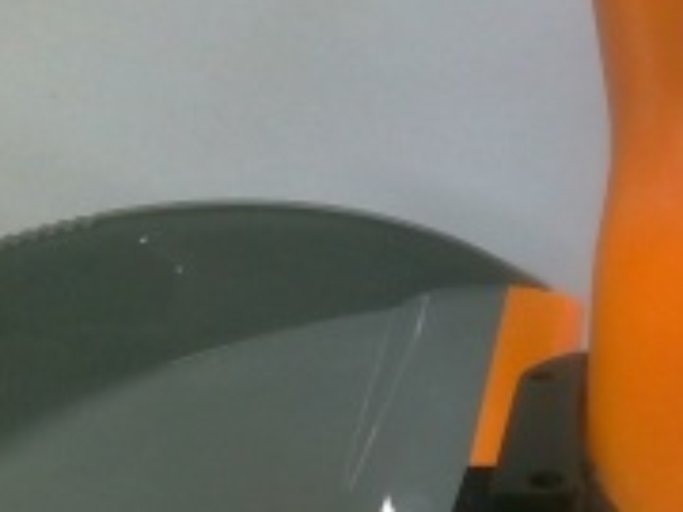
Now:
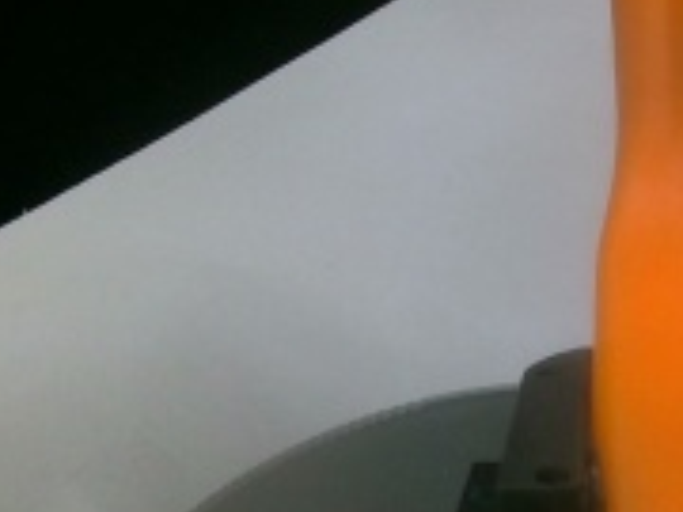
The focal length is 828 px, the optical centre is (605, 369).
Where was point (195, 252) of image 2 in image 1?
out of view
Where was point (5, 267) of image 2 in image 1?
out of view
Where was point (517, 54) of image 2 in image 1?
out of view
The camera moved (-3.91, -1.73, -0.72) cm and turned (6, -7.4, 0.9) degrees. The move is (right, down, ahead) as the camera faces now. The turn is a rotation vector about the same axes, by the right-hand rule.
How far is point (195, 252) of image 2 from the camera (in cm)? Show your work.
In image 1: out of view, so can't triangulate
Estimated depth ≈ 31.1 cm
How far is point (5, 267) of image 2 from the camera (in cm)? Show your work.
In image 1: out of view, so can't triangulate
Estimated depth ≈ 32.7 cm
